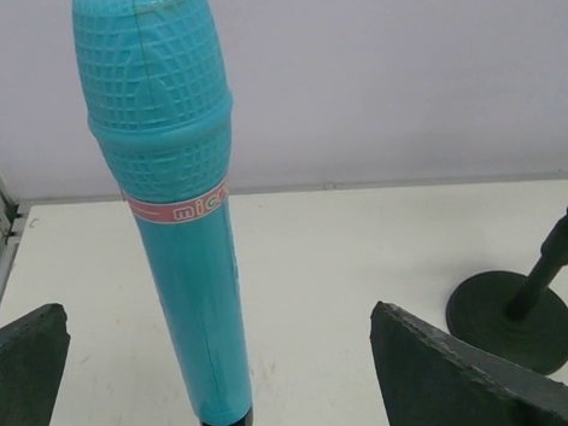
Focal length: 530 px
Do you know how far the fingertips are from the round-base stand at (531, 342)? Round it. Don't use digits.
Forty-two centimetres.
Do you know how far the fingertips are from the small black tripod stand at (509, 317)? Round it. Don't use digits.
Forty-two centimetres.
